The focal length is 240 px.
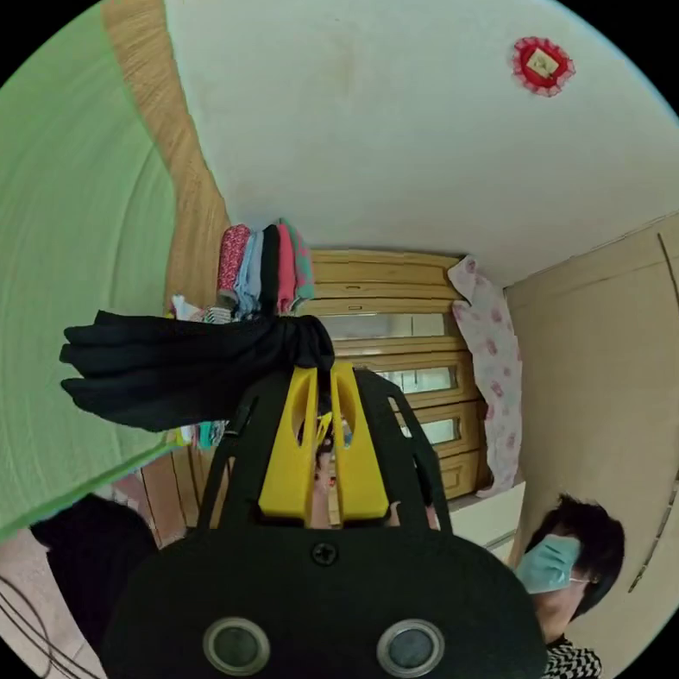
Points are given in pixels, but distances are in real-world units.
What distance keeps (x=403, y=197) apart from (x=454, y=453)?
1635 millimetres

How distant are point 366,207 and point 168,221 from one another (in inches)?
38.11

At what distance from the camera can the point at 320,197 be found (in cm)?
107.3

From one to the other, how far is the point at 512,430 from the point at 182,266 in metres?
2.085

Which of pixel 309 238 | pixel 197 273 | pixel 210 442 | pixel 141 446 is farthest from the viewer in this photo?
pixel 309 238

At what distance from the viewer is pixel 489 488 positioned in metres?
1.365

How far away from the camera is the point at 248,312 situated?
1.032 meters

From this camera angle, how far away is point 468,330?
5.101ft

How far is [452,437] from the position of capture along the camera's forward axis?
154.1 cm

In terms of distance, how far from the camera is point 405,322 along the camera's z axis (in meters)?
1.570

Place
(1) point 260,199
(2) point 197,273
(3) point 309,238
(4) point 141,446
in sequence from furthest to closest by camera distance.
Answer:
(3) point 309,238, (1) point 260,199, (2) point 197,273, (4) point 141,446

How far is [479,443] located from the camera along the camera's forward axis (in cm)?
151.8

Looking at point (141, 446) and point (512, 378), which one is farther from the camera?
point (512, 378)

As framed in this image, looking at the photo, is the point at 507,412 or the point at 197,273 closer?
the point at 197,273

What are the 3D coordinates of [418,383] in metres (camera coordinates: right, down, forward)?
(0.522, 0.277, 1.528)

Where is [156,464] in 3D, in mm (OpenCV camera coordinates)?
(-384, 250, 372)

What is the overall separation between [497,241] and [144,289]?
6.337ft

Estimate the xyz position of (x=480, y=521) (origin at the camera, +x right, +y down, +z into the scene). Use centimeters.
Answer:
(117.1, 140.3, 139.5)

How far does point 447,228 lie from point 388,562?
1660 mm

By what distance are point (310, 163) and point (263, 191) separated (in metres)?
0.248

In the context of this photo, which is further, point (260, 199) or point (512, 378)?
point (512, 378)

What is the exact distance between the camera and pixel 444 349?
1.576 m

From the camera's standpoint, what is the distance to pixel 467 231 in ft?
4.527
